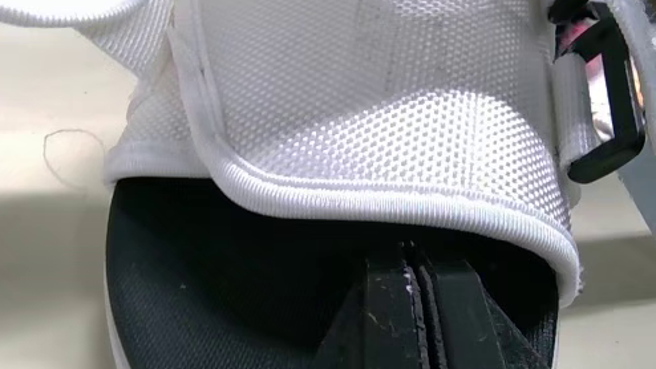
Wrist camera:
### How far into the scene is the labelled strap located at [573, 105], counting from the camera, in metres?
That's 0.097 metres.

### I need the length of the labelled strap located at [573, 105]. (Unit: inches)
Approximately 0.8 inches.

